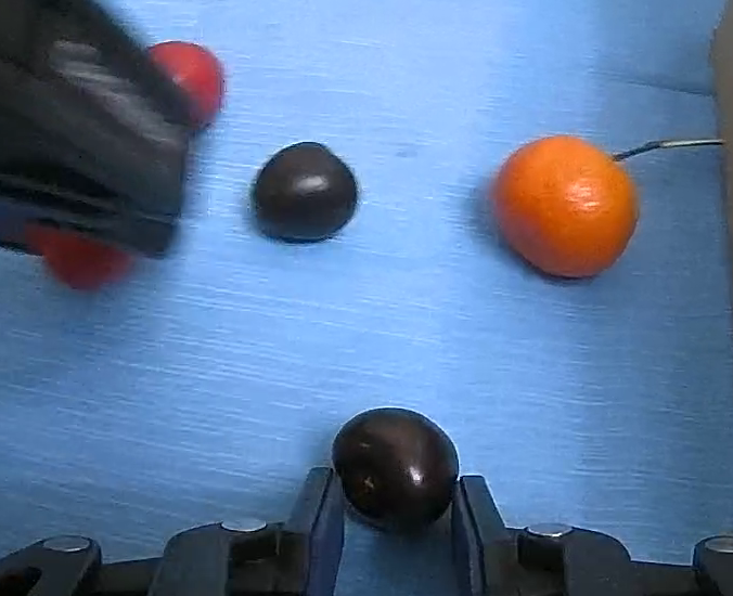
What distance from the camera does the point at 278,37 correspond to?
277 mm

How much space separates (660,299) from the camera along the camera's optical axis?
21.4 cm

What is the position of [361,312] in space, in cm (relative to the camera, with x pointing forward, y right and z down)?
(21.3, -0.1, 0.4)

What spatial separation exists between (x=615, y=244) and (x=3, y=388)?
16.4 cm

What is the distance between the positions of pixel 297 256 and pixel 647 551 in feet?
0.395

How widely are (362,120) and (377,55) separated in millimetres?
33

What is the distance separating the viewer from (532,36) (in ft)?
0.913

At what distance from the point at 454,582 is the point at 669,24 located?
227 mm

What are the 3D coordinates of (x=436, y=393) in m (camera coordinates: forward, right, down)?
(0.198, 0.017, 0.024)

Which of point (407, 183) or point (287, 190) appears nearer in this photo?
point (287, 190)

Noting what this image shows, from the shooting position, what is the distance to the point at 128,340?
205mm

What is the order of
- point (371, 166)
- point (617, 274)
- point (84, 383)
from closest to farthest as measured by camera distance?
1. point (84, 383)
2. point (617, 274)
3. point (371, 166)

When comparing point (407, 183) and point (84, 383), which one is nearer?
point (84, 383)

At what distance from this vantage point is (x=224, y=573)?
8.7 cm

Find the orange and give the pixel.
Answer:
(566,204)

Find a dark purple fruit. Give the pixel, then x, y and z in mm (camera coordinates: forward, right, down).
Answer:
[396, 466], at (138, 5, 29)

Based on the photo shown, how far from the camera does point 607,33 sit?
0.281 meters

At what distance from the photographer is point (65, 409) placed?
19.2 centimetres

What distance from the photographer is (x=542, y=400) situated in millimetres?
197
